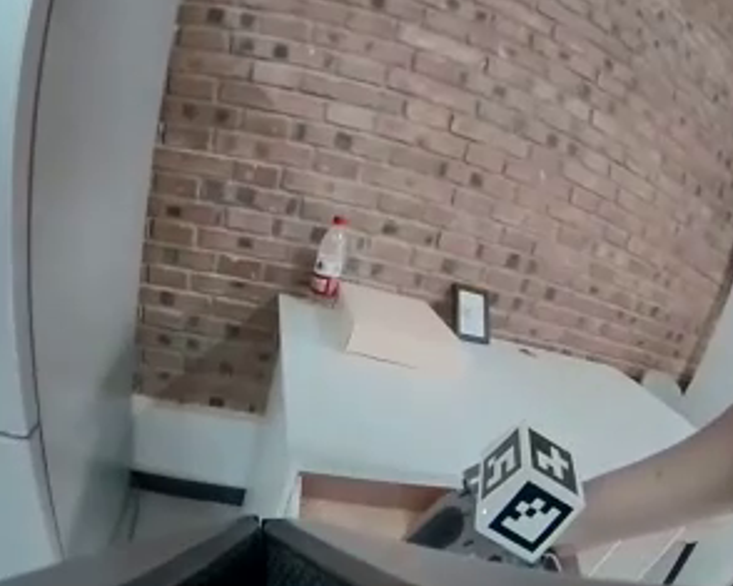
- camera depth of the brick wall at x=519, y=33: 95 centimeters.
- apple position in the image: Not in frame.
